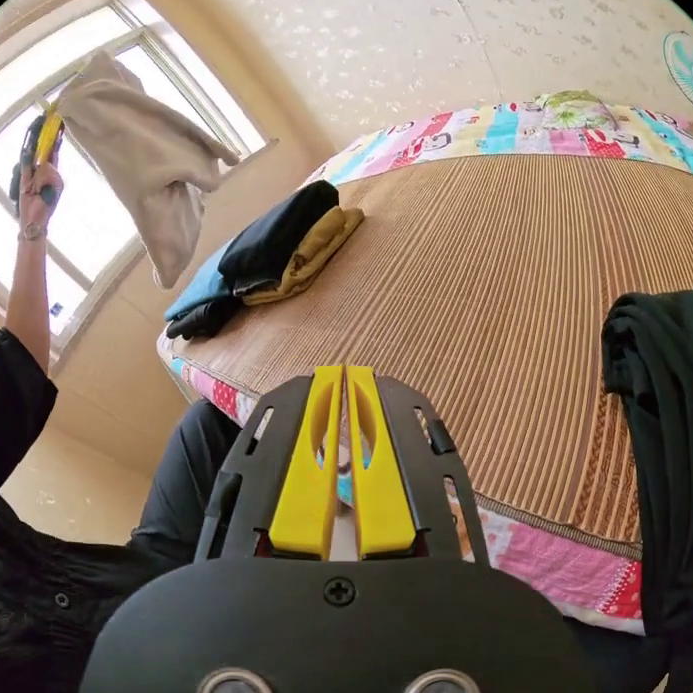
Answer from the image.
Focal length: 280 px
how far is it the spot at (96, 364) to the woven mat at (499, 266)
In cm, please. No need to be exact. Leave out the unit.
167
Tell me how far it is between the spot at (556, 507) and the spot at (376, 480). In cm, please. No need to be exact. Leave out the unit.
22
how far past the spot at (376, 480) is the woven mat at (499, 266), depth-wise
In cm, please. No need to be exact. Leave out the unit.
29
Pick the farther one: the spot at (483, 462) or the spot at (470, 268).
spot at (470, 268)
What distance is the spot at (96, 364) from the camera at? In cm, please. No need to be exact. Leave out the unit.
109
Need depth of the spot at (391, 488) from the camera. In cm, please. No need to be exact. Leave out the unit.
7
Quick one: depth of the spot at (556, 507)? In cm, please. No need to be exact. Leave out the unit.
17
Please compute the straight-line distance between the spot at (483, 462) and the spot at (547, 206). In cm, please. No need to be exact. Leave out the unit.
46
